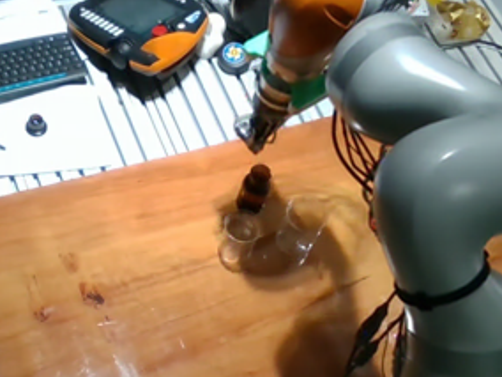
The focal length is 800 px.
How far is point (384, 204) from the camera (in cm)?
84.0
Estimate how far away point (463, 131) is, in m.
0.823
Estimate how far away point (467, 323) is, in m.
0.869
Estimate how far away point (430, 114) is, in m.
0.915
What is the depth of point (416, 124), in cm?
93.1
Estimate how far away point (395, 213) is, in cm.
83.0
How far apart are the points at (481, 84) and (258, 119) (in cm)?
49.1
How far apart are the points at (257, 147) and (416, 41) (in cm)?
52.6
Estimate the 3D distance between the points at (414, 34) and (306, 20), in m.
0.169
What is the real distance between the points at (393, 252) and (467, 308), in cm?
9.9
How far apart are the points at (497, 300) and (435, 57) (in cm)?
28.6
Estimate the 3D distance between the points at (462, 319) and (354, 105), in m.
0.284
